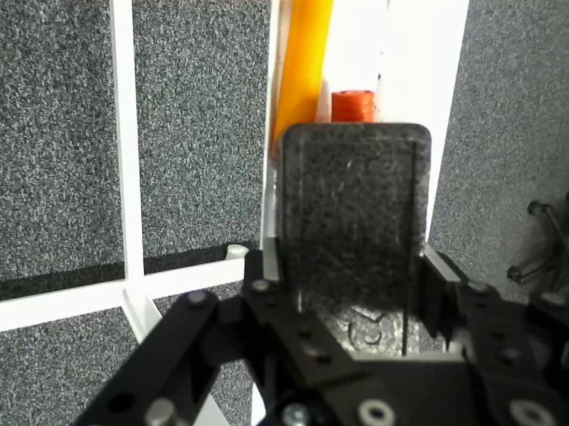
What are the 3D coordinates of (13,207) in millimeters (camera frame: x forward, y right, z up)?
(787, -545, 11)

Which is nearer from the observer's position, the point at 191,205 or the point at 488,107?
the point at 191,205

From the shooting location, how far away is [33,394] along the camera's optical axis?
90.6 centimetres

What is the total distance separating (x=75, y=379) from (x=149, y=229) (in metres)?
0.402

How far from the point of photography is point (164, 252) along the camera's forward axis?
99.3 centimetres

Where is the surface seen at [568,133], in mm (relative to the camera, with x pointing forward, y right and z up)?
(1948, 1308, 368)

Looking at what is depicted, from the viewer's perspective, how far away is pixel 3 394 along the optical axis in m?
0.868

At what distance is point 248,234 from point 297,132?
0.985 metres

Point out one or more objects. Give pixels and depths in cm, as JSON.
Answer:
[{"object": "orange marker", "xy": [304, 58], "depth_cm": 16.1}, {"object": "red cap", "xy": [352, 107], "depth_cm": 17.2}]

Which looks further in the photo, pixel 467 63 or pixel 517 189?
pixel 517 189

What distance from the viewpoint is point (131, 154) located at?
740 mm

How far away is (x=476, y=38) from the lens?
1421 mm

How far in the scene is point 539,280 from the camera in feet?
6.872

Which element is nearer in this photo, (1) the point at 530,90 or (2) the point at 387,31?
(2) the point at 387,31

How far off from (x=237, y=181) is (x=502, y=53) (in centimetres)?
114.5

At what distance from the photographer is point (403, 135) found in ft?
0.469

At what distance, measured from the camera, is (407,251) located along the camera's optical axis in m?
0.147

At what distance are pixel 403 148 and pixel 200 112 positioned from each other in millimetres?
870
